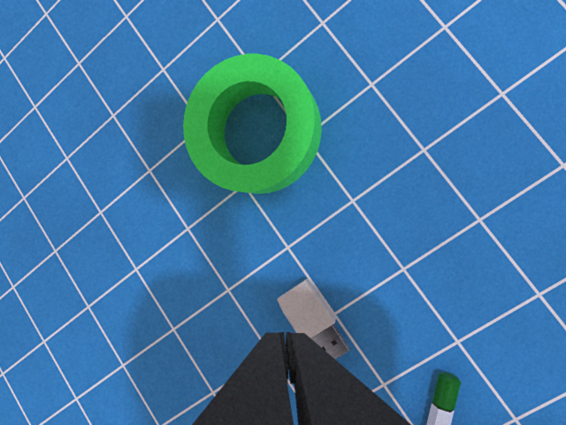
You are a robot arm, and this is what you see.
[request] How far off is the plug at (x=313, y=318) from whoever took this picture? Use m. Leave out the unit.
[reply] 0.169
[request] Say whether the spot at (x=225, y=65) sits closer to the lens than the spot at (x=119, y=405) does. True or false?
[reply] true
[request] Measure the plug at (x=313, y=318) to the spot at (x=404, y=313), straight line. Use m. Leave out the unit.
[reply] 0.035
[request] The spot at (x=404, y=313) vs the spot at (x=120, y=132), which is nearer the lens?
[reply] spot at (x=404, y=313)
[request] Need to know the nearer one: the spot at (x=529, y=312) or the spot at (x=154, y=93).
[reply] spot at (x=529, y=312)
[request] Distance between the spot at (x=119, y=405) and the spot at (x=225, y=65) please
Use m. Leave out the unit.
[reply] 0.162
